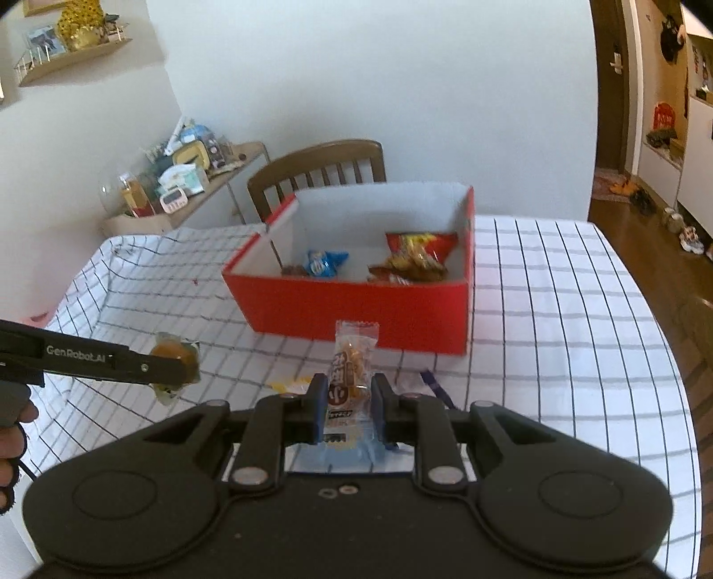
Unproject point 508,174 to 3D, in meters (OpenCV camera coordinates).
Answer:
(0.591, -0.478, 1.065)

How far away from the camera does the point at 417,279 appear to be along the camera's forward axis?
16.14 inches

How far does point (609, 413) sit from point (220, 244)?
2.407 feet

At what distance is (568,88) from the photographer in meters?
0.762

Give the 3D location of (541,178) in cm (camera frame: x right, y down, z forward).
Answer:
(72.0, -46.7, 103.3)

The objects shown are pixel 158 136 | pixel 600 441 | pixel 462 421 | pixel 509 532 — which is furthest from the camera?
pixel 158 136

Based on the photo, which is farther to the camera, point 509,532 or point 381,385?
point 381,385

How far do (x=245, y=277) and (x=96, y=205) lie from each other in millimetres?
893

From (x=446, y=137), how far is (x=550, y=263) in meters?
0.811

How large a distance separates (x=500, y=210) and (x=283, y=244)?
101.4 cm

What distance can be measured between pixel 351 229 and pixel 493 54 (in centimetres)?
86.8

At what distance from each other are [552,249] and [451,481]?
50.3 centimetres

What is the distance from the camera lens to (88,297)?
629 millimetres

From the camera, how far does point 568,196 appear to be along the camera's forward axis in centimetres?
104.3

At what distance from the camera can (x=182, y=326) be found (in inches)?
19.47

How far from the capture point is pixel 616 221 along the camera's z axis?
1667 millimetres

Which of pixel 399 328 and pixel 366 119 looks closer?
pixel 399 328

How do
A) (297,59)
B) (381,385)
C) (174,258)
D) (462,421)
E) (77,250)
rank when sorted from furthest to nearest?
1. (297,59)
2. (77,250)
3. (174,258)
4. (381,385)
5. (462,421)

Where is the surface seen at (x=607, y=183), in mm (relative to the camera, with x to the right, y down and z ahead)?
(2098, -972, 1962)

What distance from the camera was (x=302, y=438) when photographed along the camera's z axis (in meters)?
0.089

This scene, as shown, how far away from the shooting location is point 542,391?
29.0 cm

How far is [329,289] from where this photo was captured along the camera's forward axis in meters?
0.326

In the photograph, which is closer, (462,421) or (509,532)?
(509,532)
